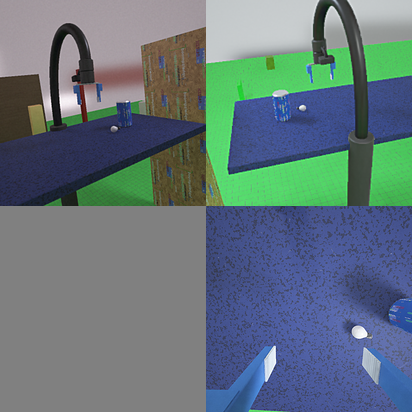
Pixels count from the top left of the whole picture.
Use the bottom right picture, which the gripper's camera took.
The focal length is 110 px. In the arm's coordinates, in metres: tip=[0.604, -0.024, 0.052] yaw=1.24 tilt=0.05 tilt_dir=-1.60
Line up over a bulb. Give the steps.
Bulb: at (360, 332)
Going straight down, the gripper lands at: (316, 318)
Offset right in the image ≈ 0.088 m
Offset up in the image ≈ -0.019 m
Image right, in the arm's axes = (cos(yaw), sin(yaw)) = (cos(1.24), sin(1.24)) = (0.325, 0.946)
Image up, in the arm's axes = (-sin(yaw), cos(yaw)) = (-0.946, 0.325)
Move = offset right · image right + offset up · image up = 0.088 · (0.325, 0.946) + (-0.019) · (-0.946, 0.325) = (0.047, 0.077) m
Goal = tip + move = (0.604, -0.024) + (0.047, 0.077) = (0.651, 0.053) m
Distance to move = √(0.047² + 0.077²) = 0.090 m
Already lined up (within 0.02 m)? 0.090 ≥ 0.02, so no
